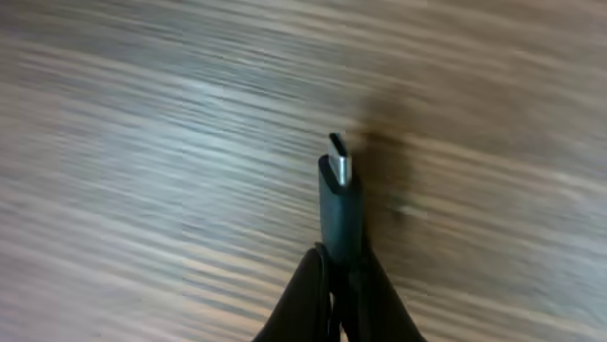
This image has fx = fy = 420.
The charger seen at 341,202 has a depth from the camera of 8.2 centimeters.
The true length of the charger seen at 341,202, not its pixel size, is 2.6 centimeters.
